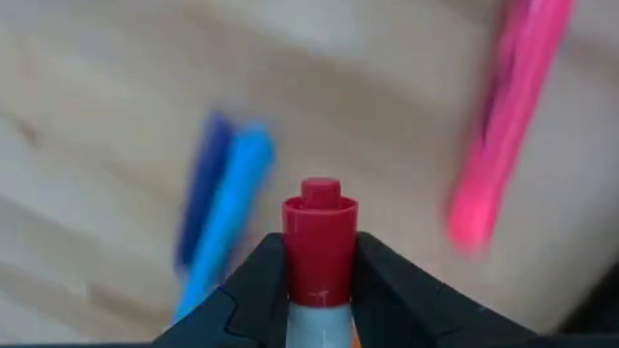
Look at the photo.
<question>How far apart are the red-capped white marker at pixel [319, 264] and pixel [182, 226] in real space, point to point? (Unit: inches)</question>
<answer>Roughly 5.3 in.</answer>
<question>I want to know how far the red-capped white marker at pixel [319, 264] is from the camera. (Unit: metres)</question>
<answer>Its depth is about 0.099 m.</answer>
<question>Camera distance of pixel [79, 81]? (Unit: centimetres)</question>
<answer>I'd estimate 19.4 cm.</answer>
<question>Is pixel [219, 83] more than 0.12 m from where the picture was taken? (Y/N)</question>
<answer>Y.</answer>
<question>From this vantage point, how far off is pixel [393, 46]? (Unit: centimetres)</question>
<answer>17.2 cm.</answer>
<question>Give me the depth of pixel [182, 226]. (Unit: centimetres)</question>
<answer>Roughly 21.4 cm from the viewpoint.</answer>
